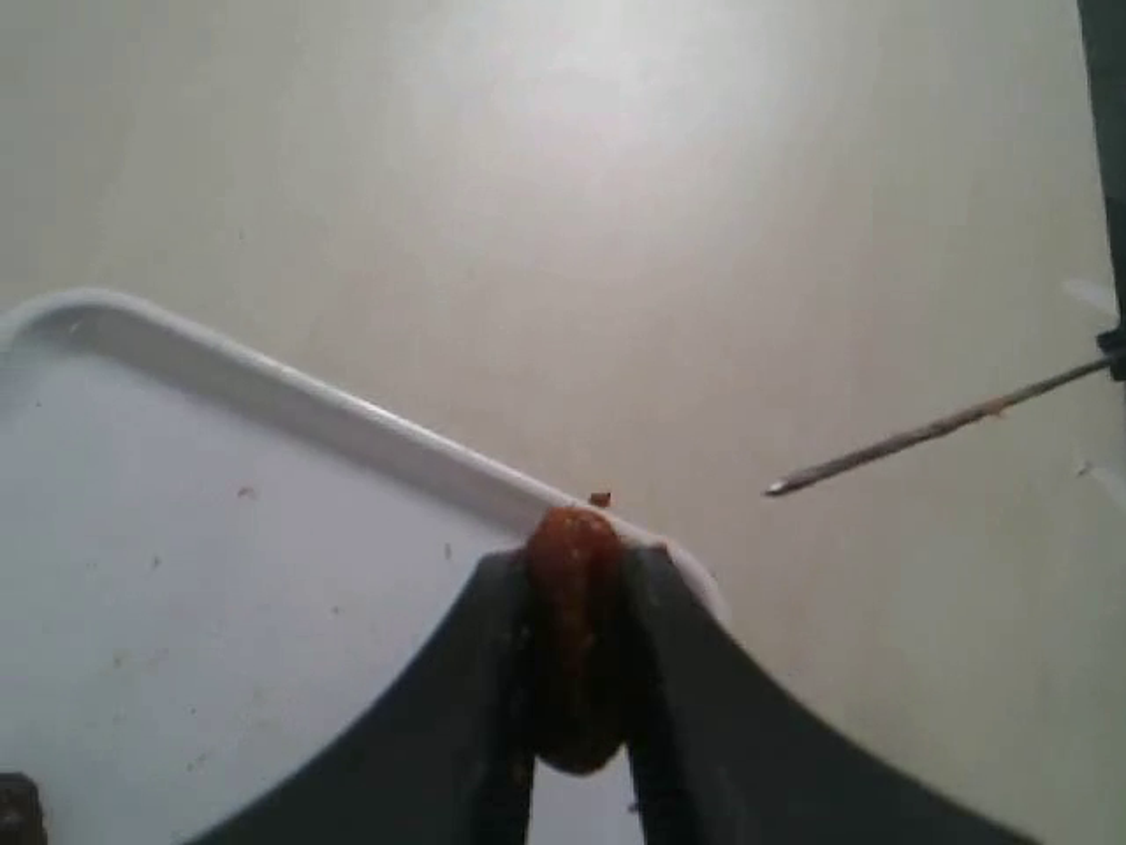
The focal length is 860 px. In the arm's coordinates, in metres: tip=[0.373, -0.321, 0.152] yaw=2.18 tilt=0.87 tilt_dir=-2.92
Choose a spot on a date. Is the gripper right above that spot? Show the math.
Date: pixel (576, 617)
Where the gripper would land: (572, 614)
Error right in the image ≈ -0.004 m
Error up in the image ≈ -0.002 m
Image right, in the arm's axes = (cos(yaw), sin(yaw)) = (cos(2.18), sin(2.18)) = (-0.572, 0.820)
Image up, in the arm's axes = (-sin(yaw), cos(yaw)) = (-0.820, -0.572)
Move = error right · image right + error up · image up = -0.004 · (-0.572, 0.820) + (-0.002) · (-0.820, -0.572) = (0.004, -0.002) m
Target = tip + move = (0.373, -0.321) + (0.004, -0.002) = (0.377, -0.323) m
Length of the move = √(0.004² + (-0.002)²) = 0.004 m
Lined up (within 0.02 m)? 0.004 < 0.02, so yes
